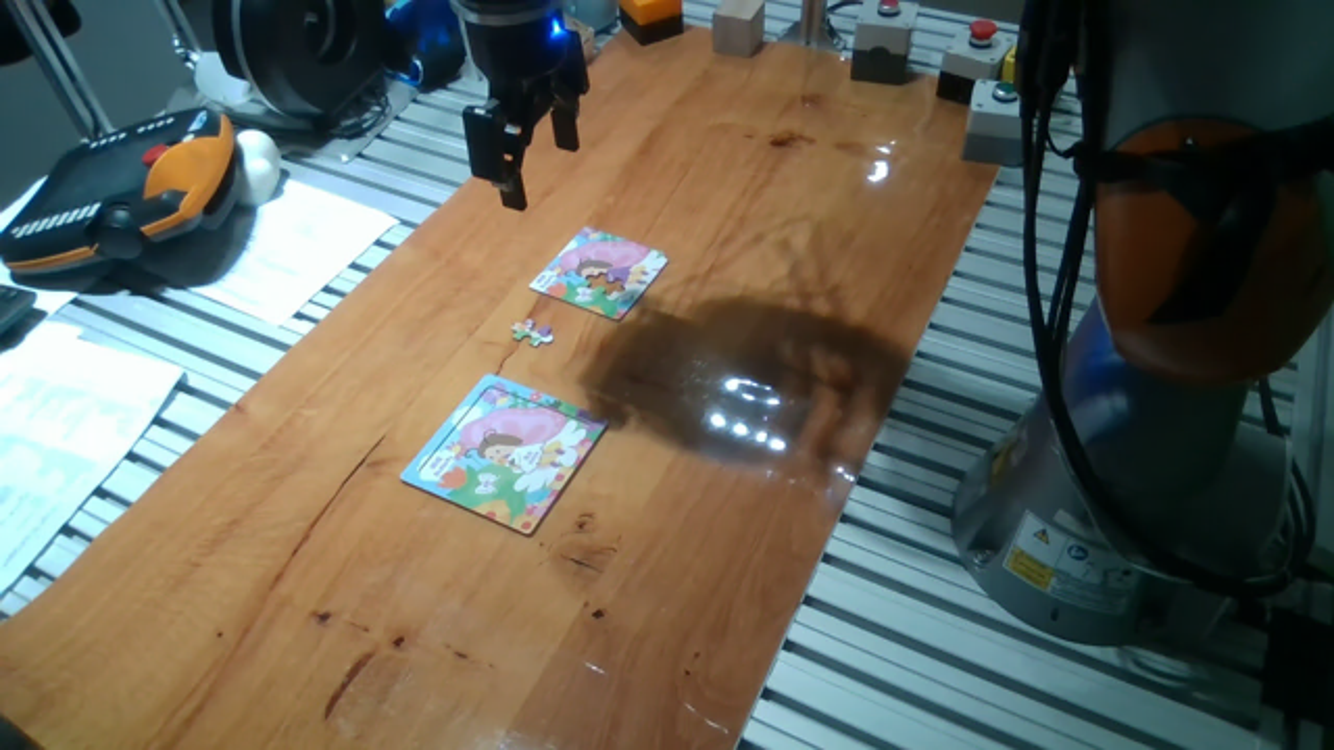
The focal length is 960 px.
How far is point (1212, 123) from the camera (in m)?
0.469
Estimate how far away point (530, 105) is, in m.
0.758
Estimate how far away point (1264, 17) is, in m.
0.445
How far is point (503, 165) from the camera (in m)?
0.755
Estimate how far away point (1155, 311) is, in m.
0.512
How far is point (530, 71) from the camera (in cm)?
72.5
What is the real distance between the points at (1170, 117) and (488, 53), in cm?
46.6
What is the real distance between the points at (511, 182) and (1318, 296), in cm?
55.9
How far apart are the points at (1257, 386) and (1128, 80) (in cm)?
17.8
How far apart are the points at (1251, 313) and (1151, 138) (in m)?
0.103
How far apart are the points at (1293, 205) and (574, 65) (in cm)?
54.8
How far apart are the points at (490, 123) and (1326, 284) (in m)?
0.544
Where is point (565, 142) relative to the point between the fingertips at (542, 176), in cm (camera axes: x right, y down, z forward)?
1.8, -3.4, 1.9
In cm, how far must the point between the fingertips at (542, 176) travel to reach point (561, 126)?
4.9
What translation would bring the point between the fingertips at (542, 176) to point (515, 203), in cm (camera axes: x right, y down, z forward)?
-1.7, 3.1, -4.0
